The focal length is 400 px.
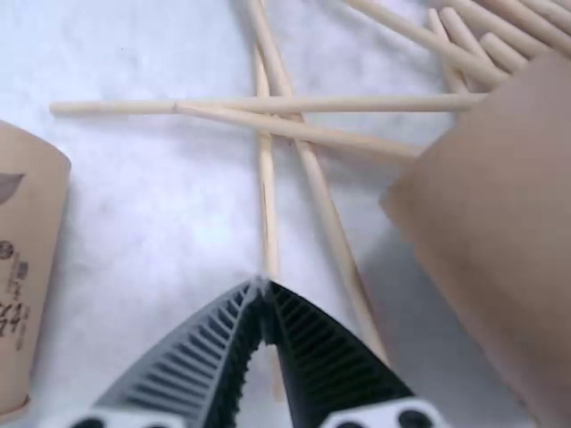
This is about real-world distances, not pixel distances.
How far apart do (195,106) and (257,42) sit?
1.20 inches

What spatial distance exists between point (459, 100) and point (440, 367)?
0.082 meters

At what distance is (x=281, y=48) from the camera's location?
13.8 centimetres

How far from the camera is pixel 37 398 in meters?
0.139

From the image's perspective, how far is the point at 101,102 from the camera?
0.143m

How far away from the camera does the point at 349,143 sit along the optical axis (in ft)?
0.425

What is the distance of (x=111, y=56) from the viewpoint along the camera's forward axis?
5.77 inches

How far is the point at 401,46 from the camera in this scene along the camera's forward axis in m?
0.134

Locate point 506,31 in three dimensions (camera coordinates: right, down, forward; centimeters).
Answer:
(7.2, -5.5, 12.6)

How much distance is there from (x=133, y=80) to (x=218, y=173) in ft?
0.150

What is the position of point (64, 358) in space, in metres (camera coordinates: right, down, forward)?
(-0.072, 0.051, 0.138)

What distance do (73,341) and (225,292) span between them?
0.055 metres

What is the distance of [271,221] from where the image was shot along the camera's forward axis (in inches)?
5.28

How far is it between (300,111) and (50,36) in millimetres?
98

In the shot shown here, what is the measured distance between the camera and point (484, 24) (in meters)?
0.127

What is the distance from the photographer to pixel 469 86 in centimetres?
12.9

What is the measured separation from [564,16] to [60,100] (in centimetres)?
17.1

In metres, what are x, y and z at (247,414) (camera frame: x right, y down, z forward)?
(-0.009, 0.065, 0.130)
